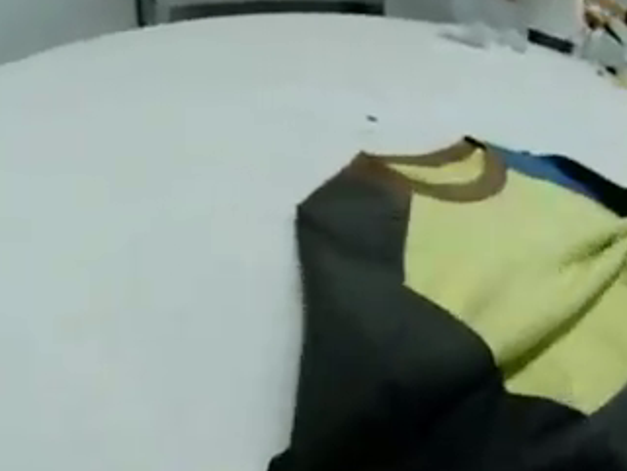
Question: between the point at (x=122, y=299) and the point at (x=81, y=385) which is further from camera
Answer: The point at (x=122, y=299)

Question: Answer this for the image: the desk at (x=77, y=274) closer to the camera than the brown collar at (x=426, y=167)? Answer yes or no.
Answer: Yes

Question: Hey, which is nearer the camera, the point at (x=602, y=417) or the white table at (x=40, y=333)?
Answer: The point at (x=602, y=417)

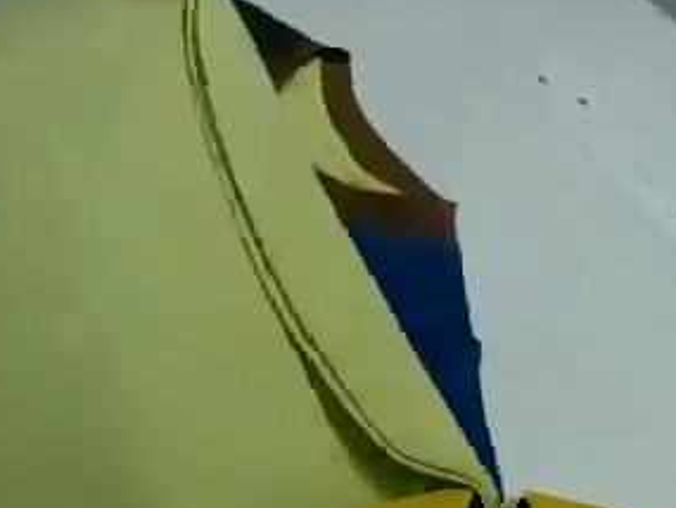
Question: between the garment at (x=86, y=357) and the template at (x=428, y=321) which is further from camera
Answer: The template

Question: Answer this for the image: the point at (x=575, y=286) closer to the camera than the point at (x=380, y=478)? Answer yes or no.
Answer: No

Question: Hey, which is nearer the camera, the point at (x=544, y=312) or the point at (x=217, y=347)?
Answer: The point at (x=217, y=347)

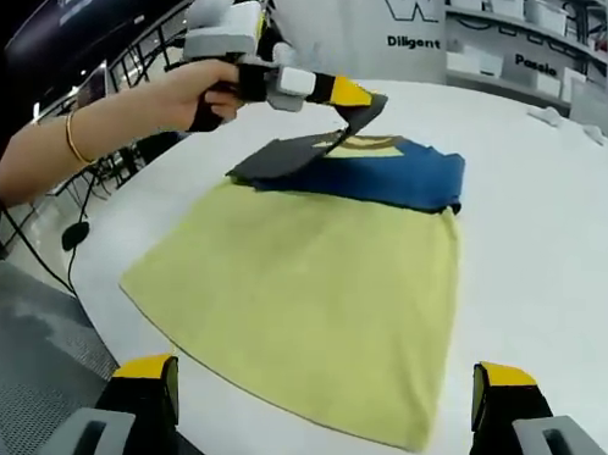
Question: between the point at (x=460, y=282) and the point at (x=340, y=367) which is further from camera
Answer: The point at (x=460, y=282)

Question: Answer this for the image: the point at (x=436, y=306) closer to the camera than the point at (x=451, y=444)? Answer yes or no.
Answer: No

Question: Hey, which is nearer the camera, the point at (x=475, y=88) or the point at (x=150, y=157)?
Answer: The point at (x=475, y=88)

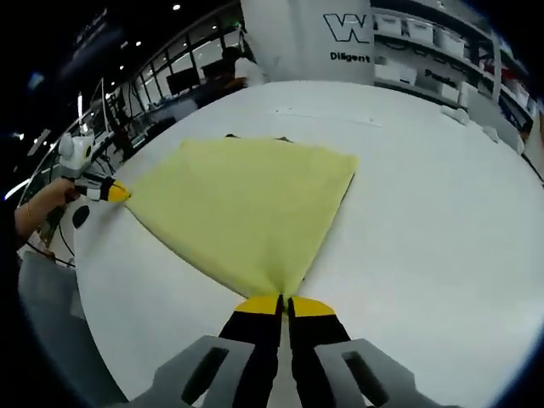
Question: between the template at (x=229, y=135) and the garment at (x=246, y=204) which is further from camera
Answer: The template

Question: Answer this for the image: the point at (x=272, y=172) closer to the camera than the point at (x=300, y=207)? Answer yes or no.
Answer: No

